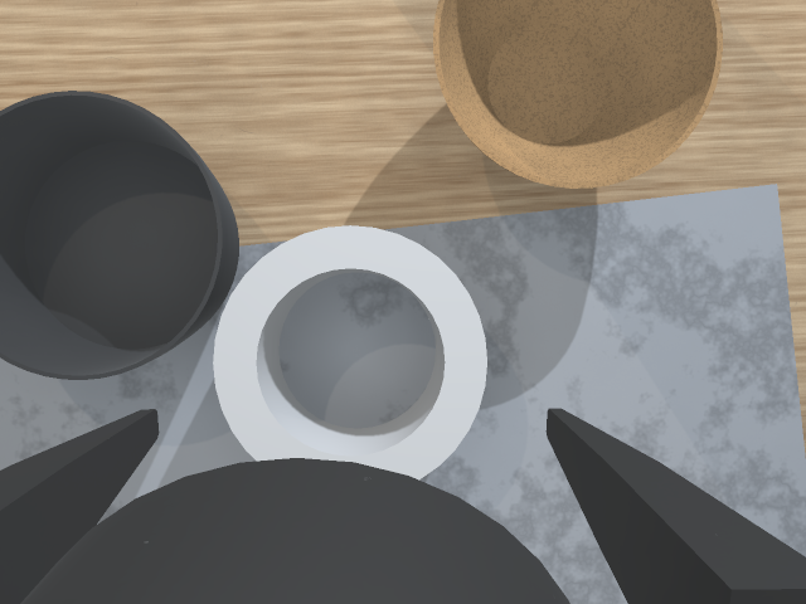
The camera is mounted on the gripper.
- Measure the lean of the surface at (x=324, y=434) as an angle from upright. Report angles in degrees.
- roughly 0 deg
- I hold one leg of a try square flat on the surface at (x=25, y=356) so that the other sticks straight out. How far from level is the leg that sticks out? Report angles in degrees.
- roughly 5 deg
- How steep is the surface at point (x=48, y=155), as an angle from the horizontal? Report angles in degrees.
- roughly 82 deg
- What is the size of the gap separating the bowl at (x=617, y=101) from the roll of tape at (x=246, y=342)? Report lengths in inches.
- roughly 1.7 in
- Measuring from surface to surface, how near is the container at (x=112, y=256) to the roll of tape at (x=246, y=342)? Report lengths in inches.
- roughly 0.3 in
